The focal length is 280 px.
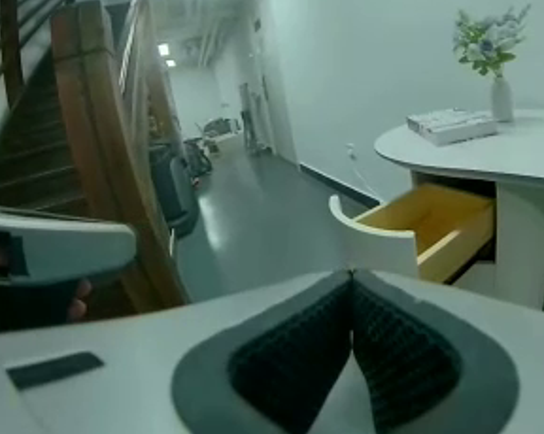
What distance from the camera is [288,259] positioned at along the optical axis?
5.690 feet

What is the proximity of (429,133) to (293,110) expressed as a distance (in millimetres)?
2371

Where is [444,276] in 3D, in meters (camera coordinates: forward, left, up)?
(0.485, -0.313, -0.129)

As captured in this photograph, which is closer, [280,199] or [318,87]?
[318,87]

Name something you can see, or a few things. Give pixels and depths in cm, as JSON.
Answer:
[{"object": "drawer", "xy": [439, 219], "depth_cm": 68.2}]

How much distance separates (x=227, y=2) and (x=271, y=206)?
9.826ft

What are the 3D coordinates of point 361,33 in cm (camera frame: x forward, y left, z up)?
(130.6, -46.4, 101.6)

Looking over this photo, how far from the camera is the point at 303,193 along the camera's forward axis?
2578mm

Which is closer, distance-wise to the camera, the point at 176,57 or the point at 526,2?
the point at 526,2

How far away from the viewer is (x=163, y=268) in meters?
0.971

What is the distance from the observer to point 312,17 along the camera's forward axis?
177.5cm

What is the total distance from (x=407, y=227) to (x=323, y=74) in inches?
63.74

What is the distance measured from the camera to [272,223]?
2.201 m

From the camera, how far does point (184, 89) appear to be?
4081 mm

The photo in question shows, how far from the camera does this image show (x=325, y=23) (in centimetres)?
162.4

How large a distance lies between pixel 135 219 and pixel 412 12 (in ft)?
4.404

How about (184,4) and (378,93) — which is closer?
(378,93)

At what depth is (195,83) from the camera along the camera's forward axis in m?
4.098
